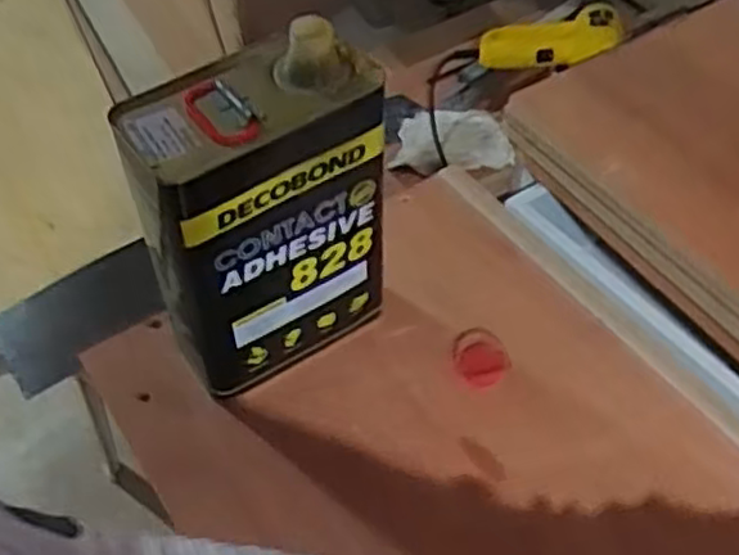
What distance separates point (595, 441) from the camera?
0.654 metres

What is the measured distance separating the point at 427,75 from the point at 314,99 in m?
0.849

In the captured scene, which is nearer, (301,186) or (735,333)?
(301,186)

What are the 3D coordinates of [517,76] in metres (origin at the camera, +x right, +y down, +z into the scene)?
(0.214, -0.291, 1.264)

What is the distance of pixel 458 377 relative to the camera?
2.244 feet

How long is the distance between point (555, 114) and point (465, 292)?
40.3cm

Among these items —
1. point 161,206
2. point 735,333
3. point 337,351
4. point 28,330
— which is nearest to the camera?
point 161,206

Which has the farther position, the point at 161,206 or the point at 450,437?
the point at 450,437

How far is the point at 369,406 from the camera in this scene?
0.672 metres

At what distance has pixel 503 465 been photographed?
2.108 feet

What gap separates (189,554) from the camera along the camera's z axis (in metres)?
0.419

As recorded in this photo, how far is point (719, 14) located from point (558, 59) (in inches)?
8.53

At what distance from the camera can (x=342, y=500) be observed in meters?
0.627

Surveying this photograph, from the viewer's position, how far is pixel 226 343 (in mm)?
626

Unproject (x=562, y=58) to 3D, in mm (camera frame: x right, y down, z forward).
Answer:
(271, -308, 1230)

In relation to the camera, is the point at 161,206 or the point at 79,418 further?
the point at 79,418

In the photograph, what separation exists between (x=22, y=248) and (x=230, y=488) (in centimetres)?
136.1

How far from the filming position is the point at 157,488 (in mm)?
662

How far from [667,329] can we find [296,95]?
63.4 cm

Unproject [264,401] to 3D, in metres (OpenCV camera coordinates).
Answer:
(-0.083, 0.098, 0.676)

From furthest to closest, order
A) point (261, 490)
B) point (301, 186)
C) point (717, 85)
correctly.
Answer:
point (717, 85) → point (261, 490) → point (301, 186)

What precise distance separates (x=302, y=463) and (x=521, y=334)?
0.217m

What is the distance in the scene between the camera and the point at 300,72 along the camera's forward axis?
0.537 meters
